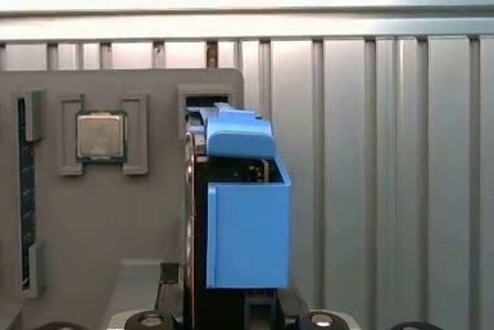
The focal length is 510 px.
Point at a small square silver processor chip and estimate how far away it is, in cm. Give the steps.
Pixel: (100, 129)
Edge pixels: (101, 112), (101, 161)
Size in pixels = 161 − 112 = 49 px
Physical size ≈ 3.5 cm
Distance = focal length × physical size / size in pixels = 510 × 3.5 / 49 = 36.4 cm
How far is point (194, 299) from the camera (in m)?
0.12
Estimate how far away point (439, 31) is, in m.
0.38
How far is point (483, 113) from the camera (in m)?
0.39
